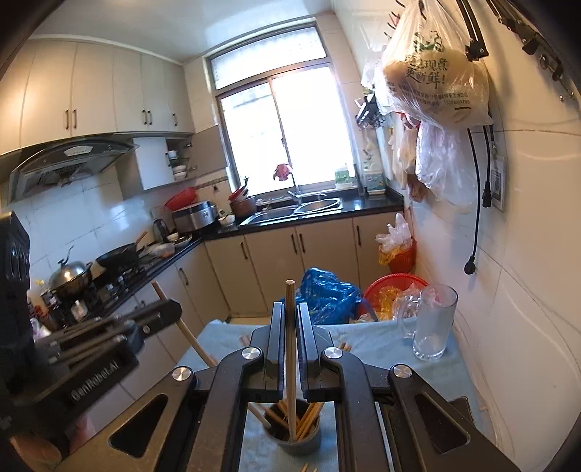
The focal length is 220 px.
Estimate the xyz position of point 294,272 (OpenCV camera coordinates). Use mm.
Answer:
(58, 155, 1562)

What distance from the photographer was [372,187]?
5.240 ft

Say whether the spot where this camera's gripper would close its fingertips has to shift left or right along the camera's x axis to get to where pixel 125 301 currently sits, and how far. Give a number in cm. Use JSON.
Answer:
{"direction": "left", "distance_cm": 82.5}

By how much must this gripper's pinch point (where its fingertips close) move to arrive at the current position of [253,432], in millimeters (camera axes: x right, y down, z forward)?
(-63, 304, 183)

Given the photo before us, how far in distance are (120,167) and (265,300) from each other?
1.604 meters

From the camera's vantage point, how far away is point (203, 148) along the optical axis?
73.88 inches

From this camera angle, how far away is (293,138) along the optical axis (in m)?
1.793

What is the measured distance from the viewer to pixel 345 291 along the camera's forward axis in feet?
2.603

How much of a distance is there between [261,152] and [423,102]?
5.907 feet

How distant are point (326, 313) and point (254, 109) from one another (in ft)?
6.259

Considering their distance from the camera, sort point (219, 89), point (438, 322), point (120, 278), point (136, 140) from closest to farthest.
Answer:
point (438, 322), point (120, 278), point (136, 140), point (219, 89)

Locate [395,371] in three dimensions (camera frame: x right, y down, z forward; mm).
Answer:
(37, 41, 60)

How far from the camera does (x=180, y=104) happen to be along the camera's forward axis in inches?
62.09

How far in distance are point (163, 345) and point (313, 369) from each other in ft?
4.498

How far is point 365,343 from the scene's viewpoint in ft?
1.548

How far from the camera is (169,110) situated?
56.83 inches

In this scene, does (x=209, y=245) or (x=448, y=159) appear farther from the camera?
(x=209, y=245)

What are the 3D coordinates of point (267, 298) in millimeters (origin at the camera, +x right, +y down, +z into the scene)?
(-145, 376, 1711)

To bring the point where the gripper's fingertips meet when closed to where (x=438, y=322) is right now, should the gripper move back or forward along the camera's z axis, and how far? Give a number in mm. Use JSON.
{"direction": "forward", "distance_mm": 204}

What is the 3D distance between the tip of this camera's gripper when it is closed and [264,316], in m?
1.760

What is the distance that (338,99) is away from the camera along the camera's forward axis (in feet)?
5.076

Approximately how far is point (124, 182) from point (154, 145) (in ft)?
1.252

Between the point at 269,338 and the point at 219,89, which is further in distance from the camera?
the point at 219,89

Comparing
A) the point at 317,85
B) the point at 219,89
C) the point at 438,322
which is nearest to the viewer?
the point at 438,322

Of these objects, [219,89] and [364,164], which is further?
[219,89]

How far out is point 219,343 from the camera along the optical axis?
0.578 m

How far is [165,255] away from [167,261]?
4.55 inches
